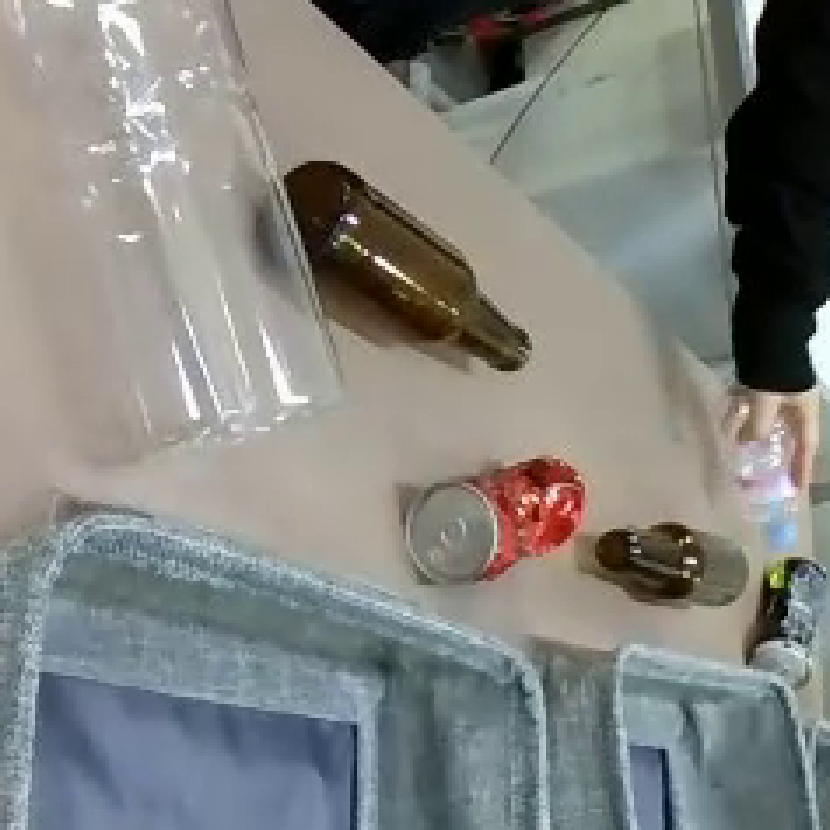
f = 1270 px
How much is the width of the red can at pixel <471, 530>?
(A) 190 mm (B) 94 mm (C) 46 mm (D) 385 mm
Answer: C
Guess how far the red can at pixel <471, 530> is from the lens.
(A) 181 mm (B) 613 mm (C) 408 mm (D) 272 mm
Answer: B
